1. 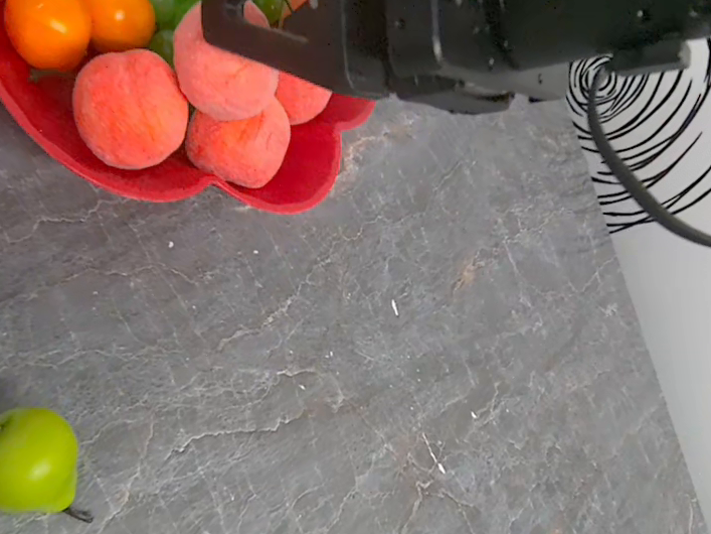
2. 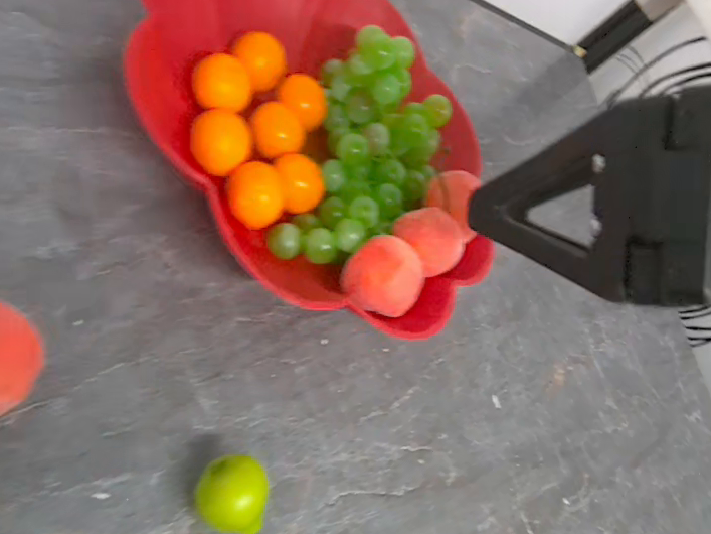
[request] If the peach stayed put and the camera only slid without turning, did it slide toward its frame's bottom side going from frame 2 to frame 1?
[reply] yes
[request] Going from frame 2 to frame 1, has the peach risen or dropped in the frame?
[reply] risen
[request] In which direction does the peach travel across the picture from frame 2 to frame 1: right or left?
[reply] left
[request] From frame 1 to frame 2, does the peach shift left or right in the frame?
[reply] right
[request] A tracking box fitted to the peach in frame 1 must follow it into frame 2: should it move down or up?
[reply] down
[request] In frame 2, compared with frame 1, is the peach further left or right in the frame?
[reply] right
